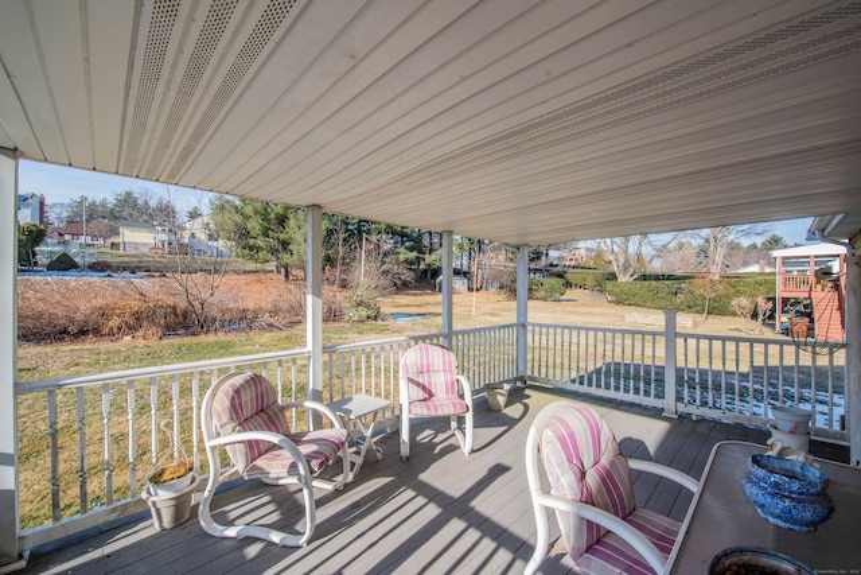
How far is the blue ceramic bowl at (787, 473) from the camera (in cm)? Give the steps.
Edges: (748, 464), (827, 488)
Physical size ≈ 27.8 cm
Apparent size = √((827 - 748)² + (488 - 464)²) = 83 px
Focal length ≈ 360 px
Depth = focal length × physical size / apparent size = 360 × 27.8 / 83 = 120.6 cm
